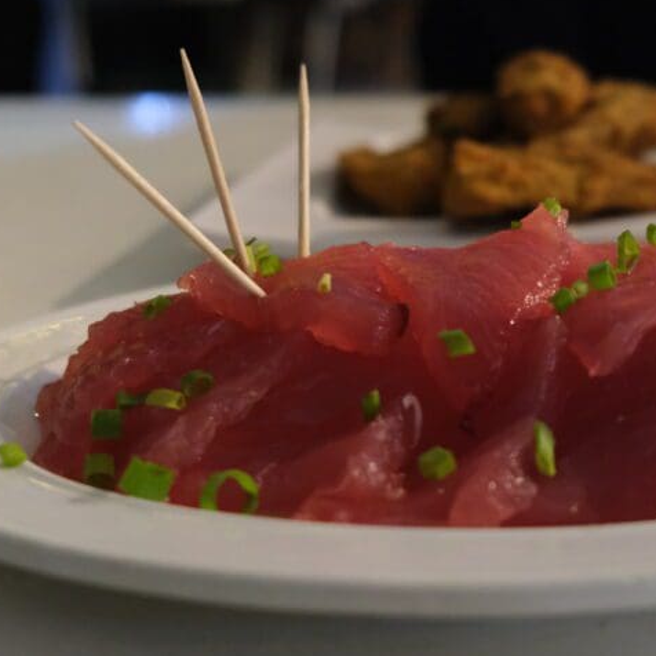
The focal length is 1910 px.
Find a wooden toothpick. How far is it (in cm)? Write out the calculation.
Position in the image: (214, 164)
Edge pixels: (183, 48), (248, 274)
Size in the image = √((248 - 183)² + (274 - 48)²) = 235 px
Actual size ≈ 5.0 cm
Distance = focal length × actual size / size in the image = 1910 × 5.0 / 235 = 40.6 cm
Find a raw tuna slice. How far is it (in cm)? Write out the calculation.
Position in the image: (309, 306)
Edge pixels: (179, 284), (398, 306)
Size in the image = √((398 - 179)² + (306 - 284)²) = 220 px
Actual size ≈ 4.5 cm
Distance = focal length × actual size / size in the image = 1910 × 4.5 / 220 = 39.1 cm
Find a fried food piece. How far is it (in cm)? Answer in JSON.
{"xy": [565, 182], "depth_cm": 58.6}
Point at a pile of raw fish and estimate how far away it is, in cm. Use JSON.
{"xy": [487, 412], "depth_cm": 37.4}
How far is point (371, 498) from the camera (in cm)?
35.5
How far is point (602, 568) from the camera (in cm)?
31.6
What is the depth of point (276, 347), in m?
0.39
